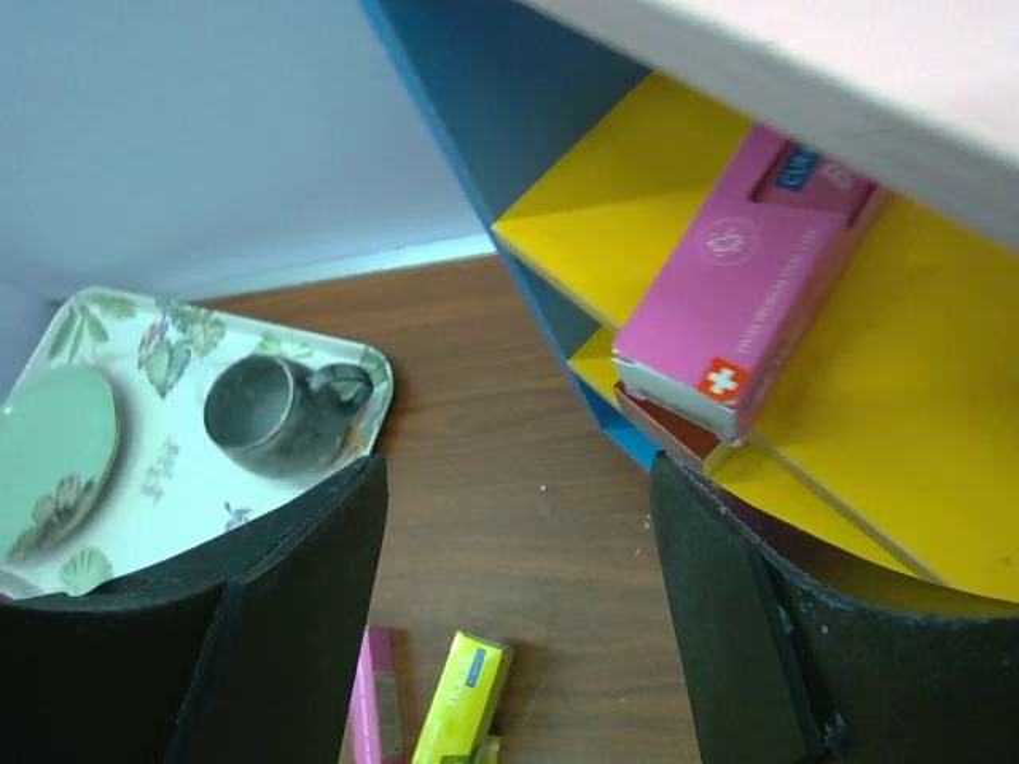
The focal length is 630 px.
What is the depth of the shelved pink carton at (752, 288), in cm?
17.7
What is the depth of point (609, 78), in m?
0.225
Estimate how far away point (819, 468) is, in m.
0.176
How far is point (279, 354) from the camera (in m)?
0.594
